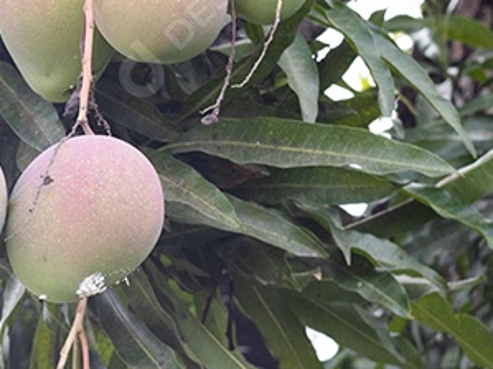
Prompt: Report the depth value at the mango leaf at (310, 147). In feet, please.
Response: 5.4 ft.

